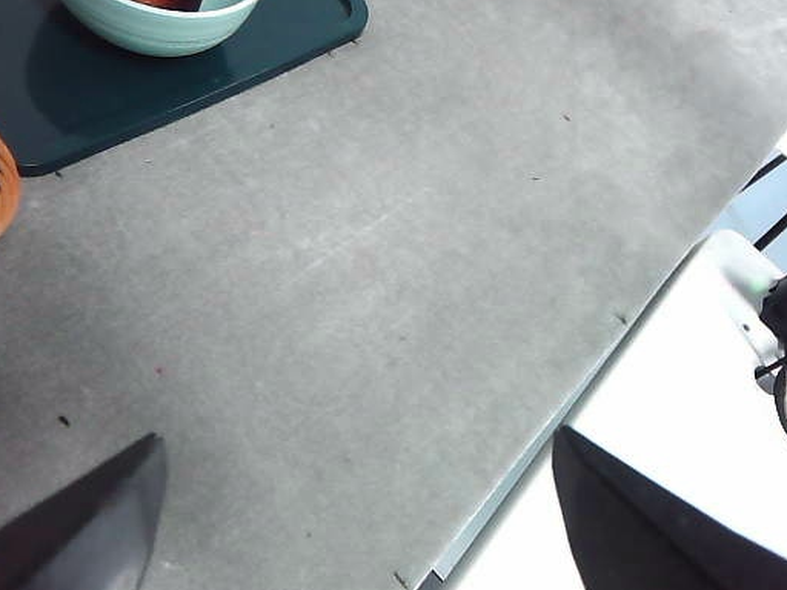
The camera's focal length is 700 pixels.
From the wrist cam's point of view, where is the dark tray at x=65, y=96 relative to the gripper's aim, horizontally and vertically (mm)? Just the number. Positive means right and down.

(-151, -35)

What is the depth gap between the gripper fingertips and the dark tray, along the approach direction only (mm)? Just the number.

261

